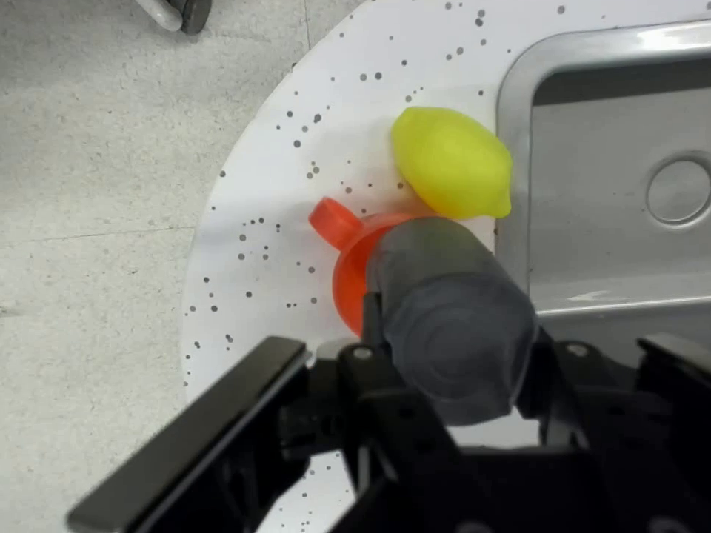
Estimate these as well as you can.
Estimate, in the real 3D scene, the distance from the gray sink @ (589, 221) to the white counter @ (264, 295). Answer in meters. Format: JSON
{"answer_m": 0.196}
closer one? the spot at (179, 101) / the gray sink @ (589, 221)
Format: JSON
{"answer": "gray sink @ (589, 221)"}
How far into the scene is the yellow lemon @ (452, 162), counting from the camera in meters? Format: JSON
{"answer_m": 0.215}
